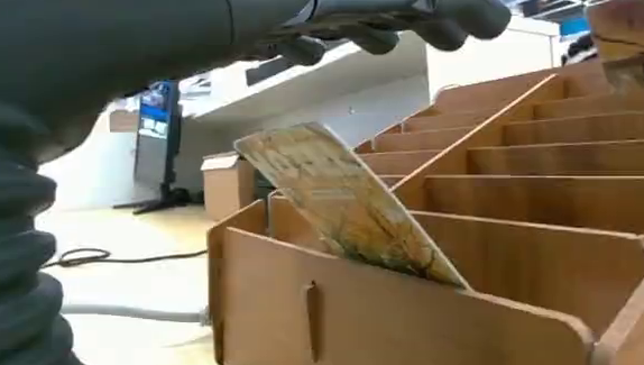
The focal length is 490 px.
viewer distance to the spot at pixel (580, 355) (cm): 7.8
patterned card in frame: Yes
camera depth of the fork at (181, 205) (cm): Not in this picture
